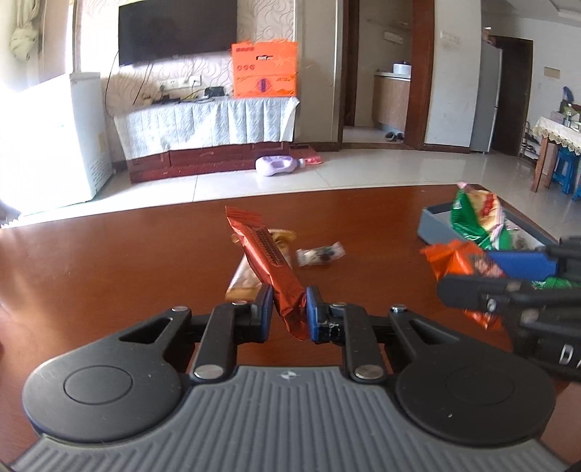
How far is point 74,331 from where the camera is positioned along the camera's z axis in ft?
0.63

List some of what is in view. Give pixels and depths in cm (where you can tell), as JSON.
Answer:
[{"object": "brown wooden table", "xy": [109, 261], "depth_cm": 29.1}, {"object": "copper-brown snack bar", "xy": [269, 261], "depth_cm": 16.0}, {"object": "small clear-wrapped sweet", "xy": [320, 255]}]

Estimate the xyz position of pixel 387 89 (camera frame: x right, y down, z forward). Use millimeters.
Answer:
(1257, -1769, 3069)

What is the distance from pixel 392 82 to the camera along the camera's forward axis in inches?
115.33

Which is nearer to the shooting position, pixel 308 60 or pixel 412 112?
pixel 308 60

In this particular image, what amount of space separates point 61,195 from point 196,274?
183.1 centimetres

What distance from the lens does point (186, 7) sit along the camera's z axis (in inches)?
55.54

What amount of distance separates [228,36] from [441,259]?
84.53 inches

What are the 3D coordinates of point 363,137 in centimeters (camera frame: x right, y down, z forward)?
(83.0, -101.0, 292.9)

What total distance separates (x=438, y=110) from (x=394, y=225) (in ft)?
9.14

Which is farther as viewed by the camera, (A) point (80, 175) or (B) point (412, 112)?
(B) point (412, 112)

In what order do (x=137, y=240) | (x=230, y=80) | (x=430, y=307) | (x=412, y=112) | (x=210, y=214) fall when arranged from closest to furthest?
1. (x=430, y=307)
2. (x=137, y=240)
3. (x=210, y=214)
4. (x=230, y=80)
5. (x=412, y=112)

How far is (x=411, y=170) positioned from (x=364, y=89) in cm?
200.4

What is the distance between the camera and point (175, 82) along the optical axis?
1.77 meters

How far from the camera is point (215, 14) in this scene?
150.7 cm

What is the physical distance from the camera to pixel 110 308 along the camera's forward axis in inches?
8.92

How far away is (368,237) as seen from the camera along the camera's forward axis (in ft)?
1.14

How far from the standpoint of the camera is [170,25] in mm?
1461
